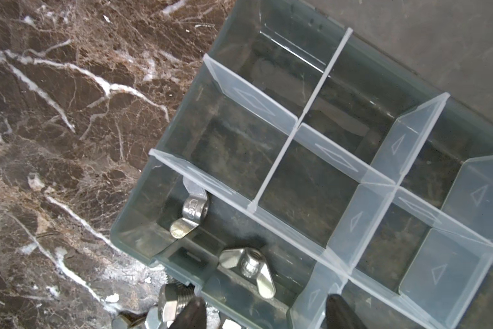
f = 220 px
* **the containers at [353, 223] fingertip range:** 0.100 m
